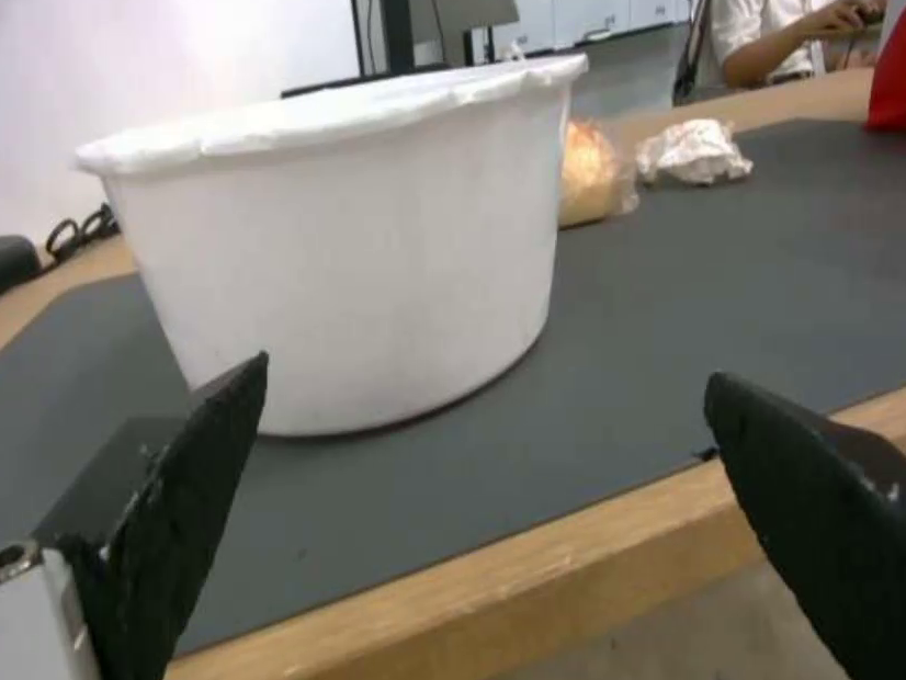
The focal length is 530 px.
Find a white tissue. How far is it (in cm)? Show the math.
Position in the image: (697, 151)
Opposite edges: (636, 152), (740, 152)
Size in the image = 740 - 636 = 104 px
Real size ≈ 8.5 cm
Depth = focal length · real size / size in the image = 530 · 8.5 / 104 = 43.3 cm
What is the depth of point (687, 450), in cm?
18.4
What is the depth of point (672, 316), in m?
0.265
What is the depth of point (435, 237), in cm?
19.1
